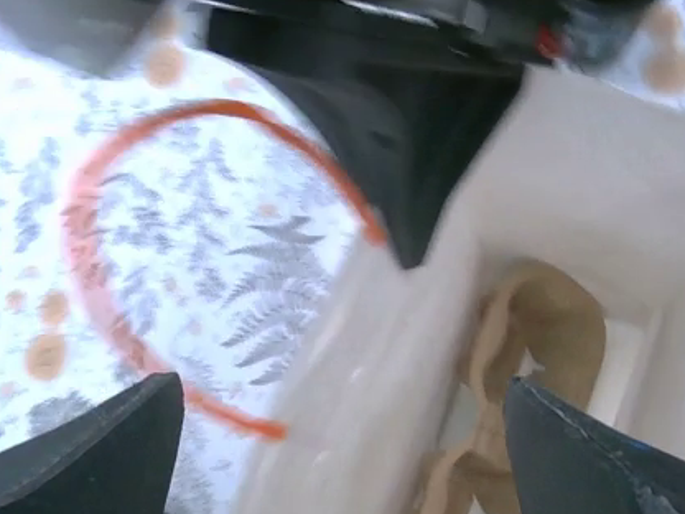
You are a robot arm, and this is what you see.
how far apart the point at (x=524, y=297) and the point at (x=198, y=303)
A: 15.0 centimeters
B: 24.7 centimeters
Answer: B
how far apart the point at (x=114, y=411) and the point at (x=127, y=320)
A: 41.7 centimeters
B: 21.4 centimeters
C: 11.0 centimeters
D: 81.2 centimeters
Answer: A
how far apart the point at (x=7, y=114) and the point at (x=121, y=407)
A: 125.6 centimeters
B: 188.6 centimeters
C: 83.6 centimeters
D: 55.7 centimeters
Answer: D
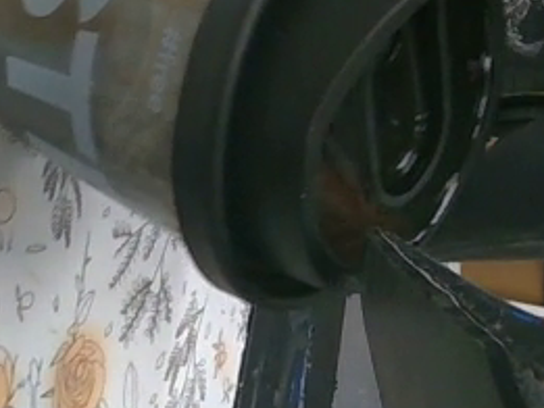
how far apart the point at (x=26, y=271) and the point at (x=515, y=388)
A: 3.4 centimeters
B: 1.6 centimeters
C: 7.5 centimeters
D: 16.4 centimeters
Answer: D
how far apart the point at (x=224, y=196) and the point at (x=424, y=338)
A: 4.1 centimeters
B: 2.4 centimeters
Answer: A
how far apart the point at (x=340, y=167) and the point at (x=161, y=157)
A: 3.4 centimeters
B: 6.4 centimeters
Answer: A
